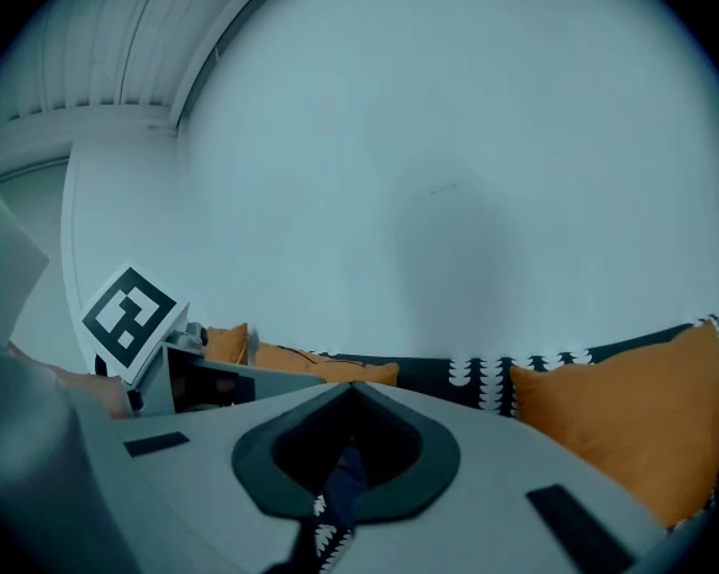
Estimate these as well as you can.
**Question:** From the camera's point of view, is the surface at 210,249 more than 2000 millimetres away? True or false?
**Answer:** False.

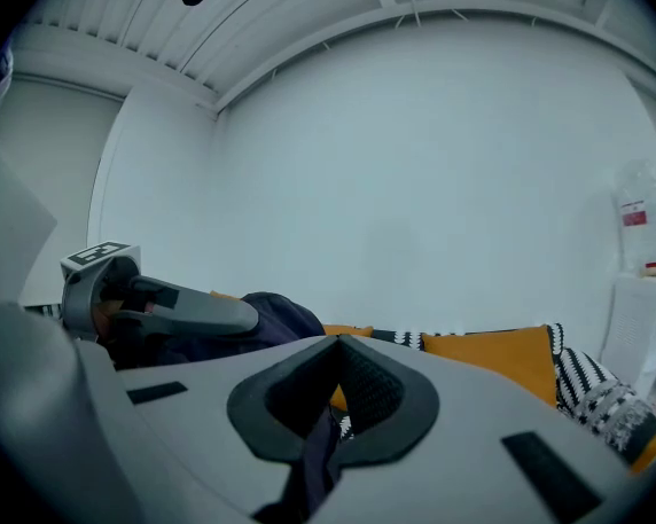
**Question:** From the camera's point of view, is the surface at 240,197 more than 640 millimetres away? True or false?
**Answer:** True.

